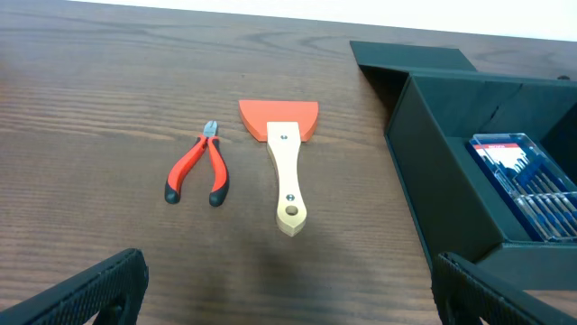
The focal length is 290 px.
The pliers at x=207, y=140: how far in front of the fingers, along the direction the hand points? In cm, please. 20.8cm
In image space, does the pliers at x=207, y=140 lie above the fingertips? yes
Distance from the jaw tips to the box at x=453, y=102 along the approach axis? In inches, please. 9.3in
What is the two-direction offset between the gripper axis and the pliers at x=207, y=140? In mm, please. left: 85mm / down: 39mm
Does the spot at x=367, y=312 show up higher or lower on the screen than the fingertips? lower
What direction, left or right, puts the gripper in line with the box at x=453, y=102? right
